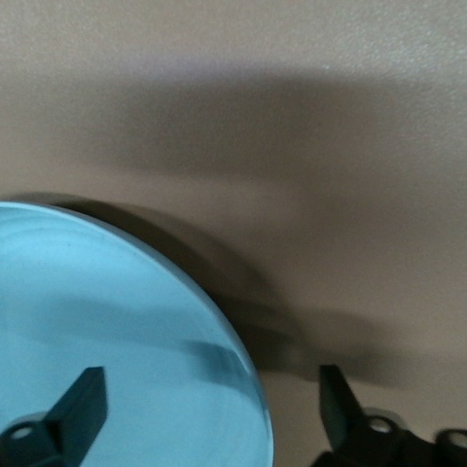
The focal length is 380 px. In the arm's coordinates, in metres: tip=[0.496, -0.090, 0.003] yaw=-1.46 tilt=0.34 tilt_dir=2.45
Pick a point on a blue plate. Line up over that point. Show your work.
Blue plate: at (40, 292)
Going straight down, the gripper lands at: (218, 361)
Offset right in the picture ≈ -0.091 m
Offset up in the picture ≈ 0.024 m
Picture right, in the arm's axes = (cos(yaw), sin(yaw)) = (cos(-1.46), sin(-1.46)) = (0.111, -0.994)
Picture up, in the arm's axes = (-sin(yaw), cos(yaw)) = (0.994, 0.111)
Move = offset right * picture right + offset up * picture up = -0.091 * (0.111, -0.994) + 0.024 * (0.994, 0.111) = (0.014, 0.093) m
Goal = tip + move = (0.496, -0.090) + (0.014, 0.093) = (0.510, 0.003) m
Distance to move = sqrt(0.014^2 + 0.093^2) = 0.094 m
Lined up before the move (within 0.02 m)? 0.094 >= 0.02, so no
